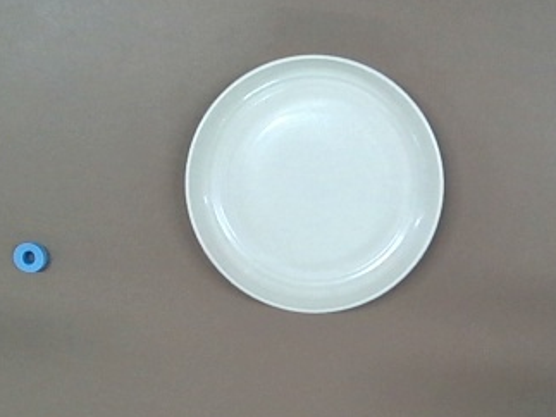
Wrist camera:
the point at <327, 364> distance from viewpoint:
55.6 centimetres.
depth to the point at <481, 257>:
53.1 centimetres.
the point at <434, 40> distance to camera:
51.4 centimetres.
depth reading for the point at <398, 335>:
54.6 centimetres.
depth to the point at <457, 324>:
54.0 centimetres.
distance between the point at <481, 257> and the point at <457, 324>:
6.0 centimetres.
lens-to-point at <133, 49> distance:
53.9 centimetres.
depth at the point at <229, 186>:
53.8 centimetres.
